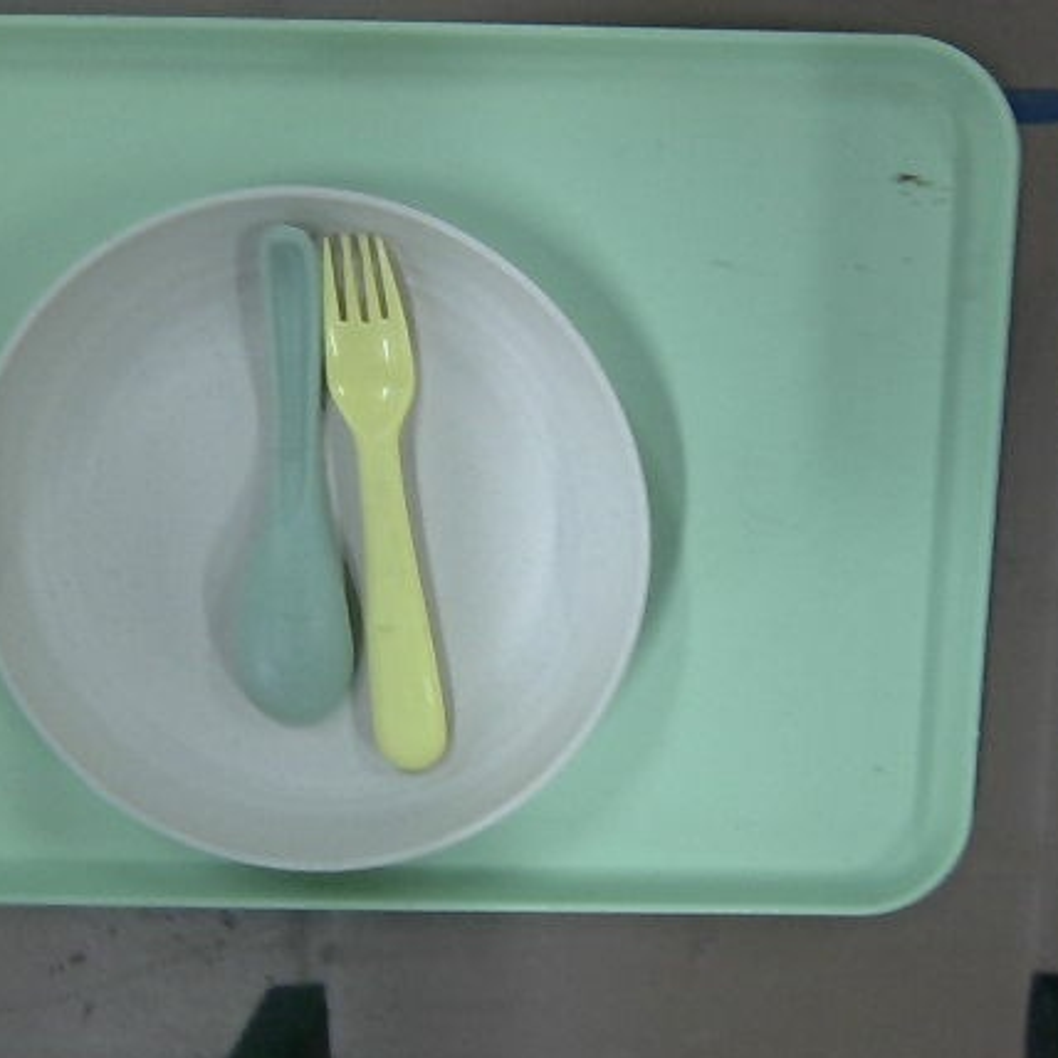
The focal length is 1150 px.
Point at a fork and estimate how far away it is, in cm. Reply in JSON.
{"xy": [369, 357], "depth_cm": 33.9}
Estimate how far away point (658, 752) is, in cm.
37.1
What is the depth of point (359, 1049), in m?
0.388
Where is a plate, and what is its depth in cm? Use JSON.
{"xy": [117, 458], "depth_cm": 34.7}
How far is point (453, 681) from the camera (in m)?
0.364
